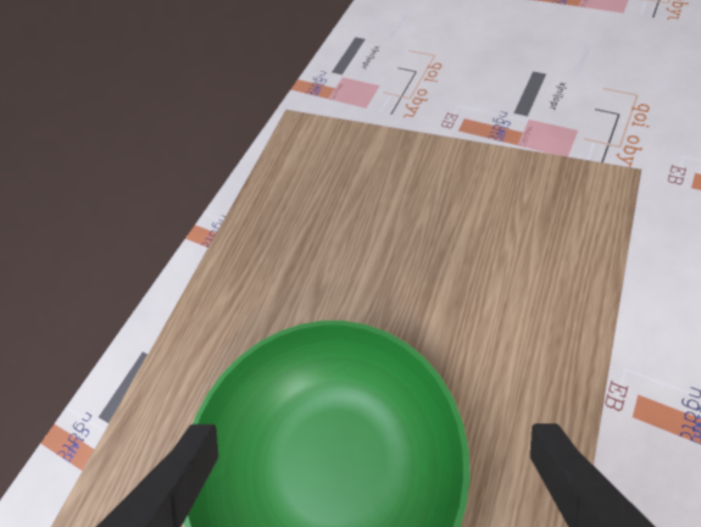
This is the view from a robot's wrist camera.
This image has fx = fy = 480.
Question: I'm checking: the bowl at (330, 455) further than 13 centimetres from the camera? Return a boolean.
Answer: True

Question: depth of the spot at pixel (137, 447)
Spell it out.
Answer: Thirty centimetres

Question: What's the depth to the spot at pixel (189, 216)? Spell it out.
Answer: One hundred thirty-two centimetres

Question: how far away is the spot at pixel (304, 99) from the camera in this shot
Spell it out.
Answer: Forty-two centimetres

Question: How far does the spot at pixel (488, 12) sit from the bowl at (330, 455)? Spell it out.
Answer: Thirty-nine centimetres

Question: Need the closer of the spot at pixel (471, 25) and the spot at pixel (362, 205) to the camera.
Answer: The spot at pixel (362, 205)

Question: Can you tell how far the spot at pixel (488, 12) is from the camera? Spell it out.
Answer: Forty-three centimetres

